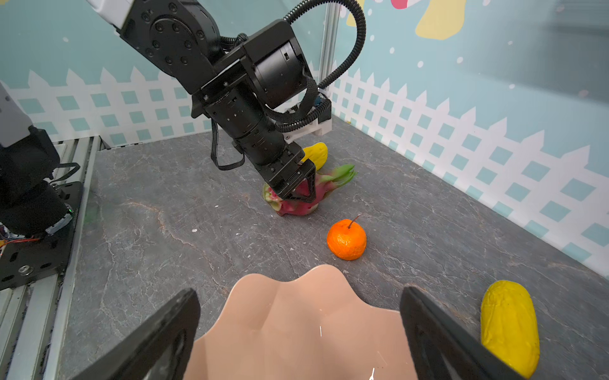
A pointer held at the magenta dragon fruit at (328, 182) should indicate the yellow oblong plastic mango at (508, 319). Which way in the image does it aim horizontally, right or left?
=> right
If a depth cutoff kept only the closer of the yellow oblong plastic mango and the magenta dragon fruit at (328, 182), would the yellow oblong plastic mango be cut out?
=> no
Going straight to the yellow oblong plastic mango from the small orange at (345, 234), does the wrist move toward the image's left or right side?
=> right
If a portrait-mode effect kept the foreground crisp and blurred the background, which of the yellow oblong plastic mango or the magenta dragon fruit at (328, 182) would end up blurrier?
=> the magenta dragon fruit
